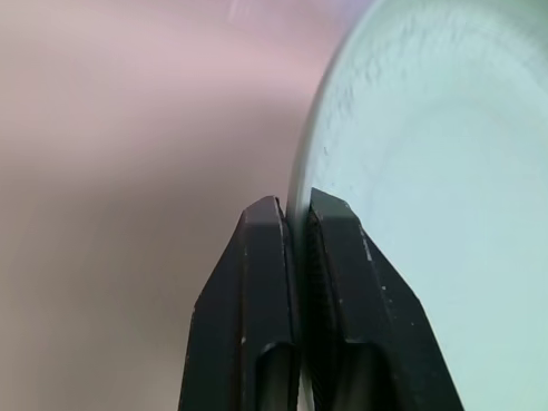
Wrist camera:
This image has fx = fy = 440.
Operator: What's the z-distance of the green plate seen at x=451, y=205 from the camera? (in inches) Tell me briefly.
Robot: The distance between the lens and the green plate seen at x=451, y=205 is 5.7 in.
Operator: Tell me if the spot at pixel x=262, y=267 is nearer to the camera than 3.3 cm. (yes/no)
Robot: no
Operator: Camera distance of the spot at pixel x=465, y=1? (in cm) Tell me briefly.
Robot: Measured from the camera, the spot at pixel x=465, y=1 is 14.9 cm away.
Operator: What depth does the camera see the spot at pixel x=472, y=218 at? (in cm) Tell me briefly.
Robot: Seen from the camera, the spot at pixel x=472, y=218 lies at a depth of 14.8 cm.
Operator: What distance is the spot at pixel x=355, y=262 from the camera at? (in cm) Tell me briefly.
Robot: The spot at pixel x=355, y=262 has a depth from the camera of 7.2 cm.
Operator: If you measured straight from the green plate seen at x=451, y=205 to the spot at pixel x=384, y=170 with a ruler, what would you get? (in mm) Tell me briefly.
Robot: Straight-line distance, the green plate seen at x=451, y=205 to the spot at pixel x=384, y=170: 29 mm.
